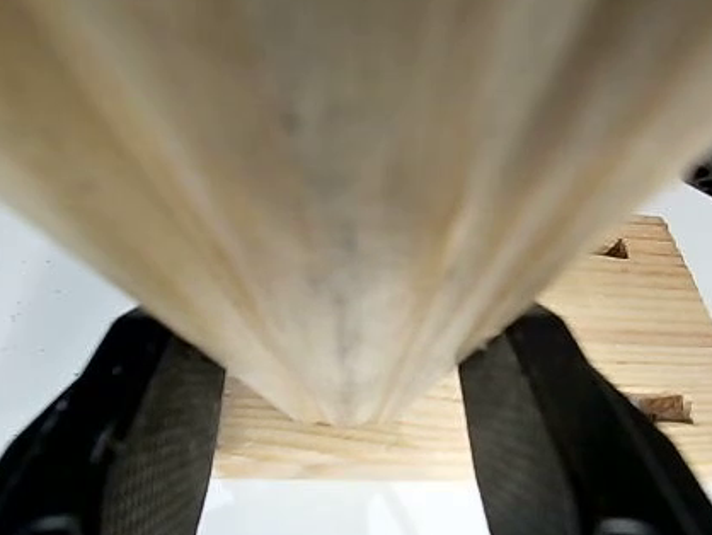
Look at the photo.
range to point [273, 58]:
3.9 cm
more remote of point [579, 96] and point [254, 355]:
point [254, 355]
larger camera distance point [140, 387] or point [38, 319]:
point [38, 319]
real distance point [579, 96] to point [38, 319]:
24.7 cm
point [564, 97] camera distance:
4.3 cm
